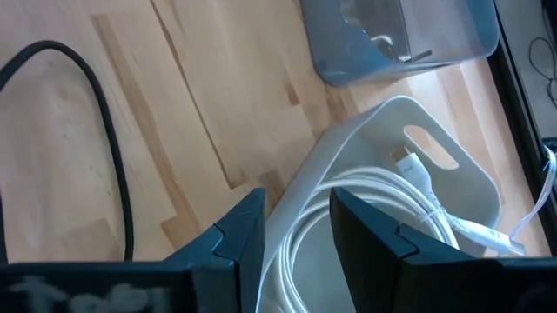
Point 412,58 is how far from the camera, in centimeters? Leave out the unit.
30.3

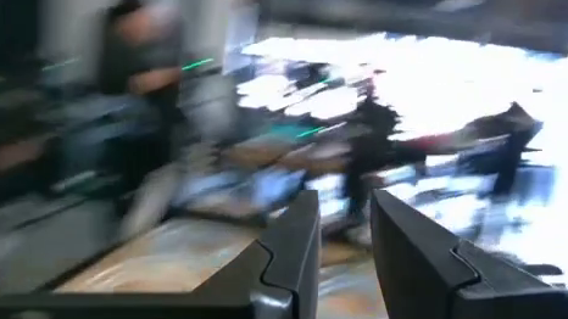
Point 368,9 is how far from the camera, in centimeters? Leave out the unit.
296.6

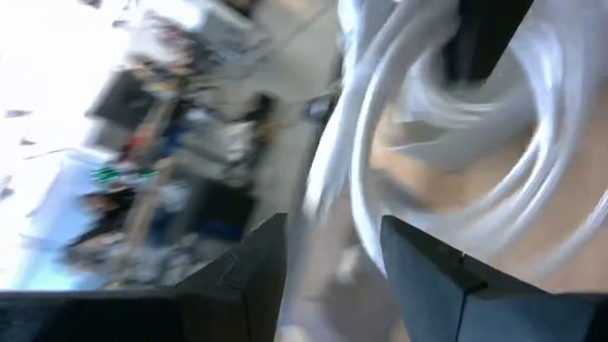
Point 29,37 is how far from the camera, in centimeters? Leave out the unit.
289.5

